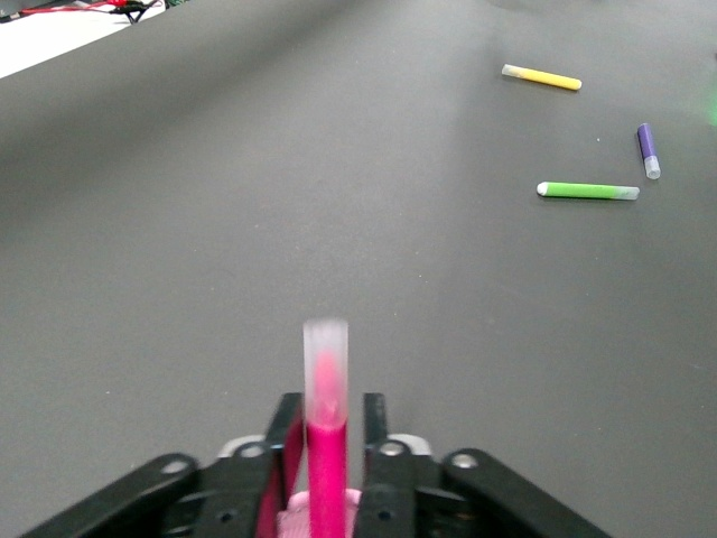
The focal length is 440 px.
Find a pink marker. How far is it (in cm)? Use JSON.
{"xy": [322, 515], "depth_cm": 14.3}
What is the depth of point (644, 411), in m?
0.335
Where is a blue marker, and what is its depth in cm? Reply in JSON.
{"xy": [643, 133], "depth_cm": 61.8}
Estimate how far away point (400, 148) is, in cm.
52.1
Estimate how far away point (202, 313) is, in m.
0.333
